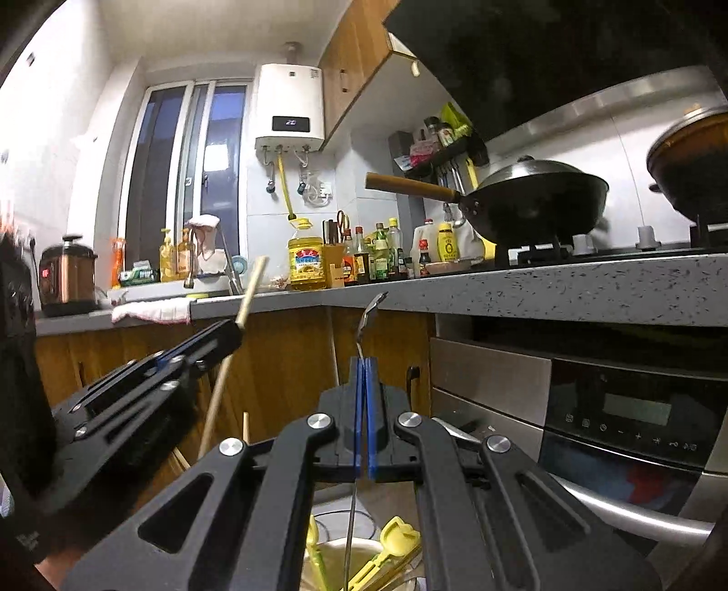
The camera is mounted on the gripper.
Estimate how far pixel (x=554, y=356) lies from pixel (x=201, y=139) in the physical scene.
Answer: My estimate is 180.1 cm.
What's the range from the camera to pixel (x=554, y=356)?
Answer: I'd say 21.4 cm.
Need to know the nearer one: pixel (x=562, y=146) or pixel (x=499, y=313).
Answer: Going with pixel (x=499, y=313).
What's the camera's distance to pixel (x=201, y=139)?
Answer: The camera is 124.3 cm from pixel (x=201, y=139).
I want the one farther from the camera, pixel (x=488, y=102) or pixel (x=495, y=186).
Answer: My answer is pixel (x=488, y=102).
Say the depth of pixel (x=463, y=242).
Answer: Approximately 103.0 cm.
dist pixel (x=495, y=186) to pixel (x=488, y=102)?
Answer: The distance is about 48.2 cm.
